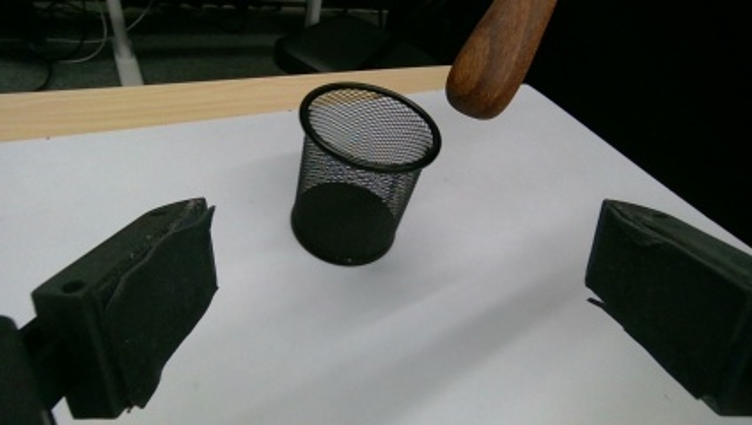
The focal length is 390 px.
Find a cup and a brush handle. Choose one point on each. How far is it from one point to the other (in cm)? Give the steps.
Cup: pixel (371, 144), depth ≈ 30.0 cm
Brush handle: pixel (497, 54), depth ≈ 15.9 cm
Gap across the image ≈ 5.5 cm
Depth gap = 30.0 - 15.9 = 14.1 cm
Total distance = sqrt(gap across the image^2 + depth gap^2) = sqrt(5.5^2 + 14.1^2) = 15.1 cm
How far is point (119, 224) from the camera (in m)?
0.26
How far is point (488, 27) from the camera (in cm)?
16.3
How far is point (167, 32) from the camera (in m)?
1.68
